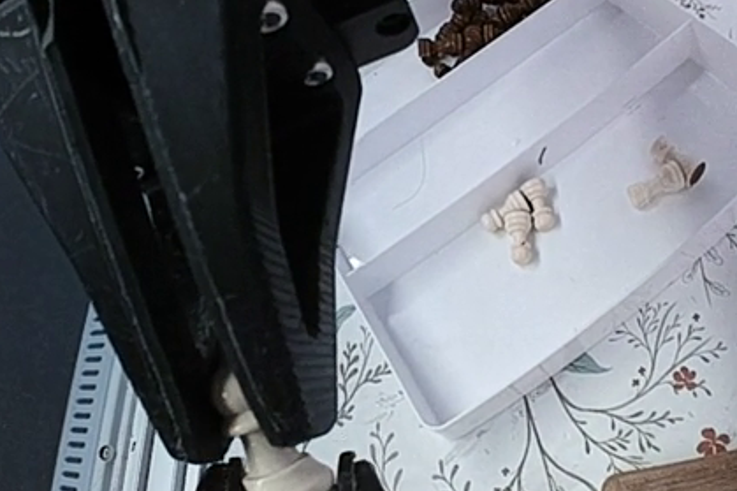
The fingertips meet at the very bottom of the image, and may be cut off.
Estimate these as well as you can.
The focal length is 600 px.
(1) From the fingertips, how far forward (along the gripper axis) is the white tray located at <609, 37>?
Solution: 29.7 centimeters
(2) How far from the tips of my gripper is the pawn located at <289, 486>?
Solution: 1.5 centimeters
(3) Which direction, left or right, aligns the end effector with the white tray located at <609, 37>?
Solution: right
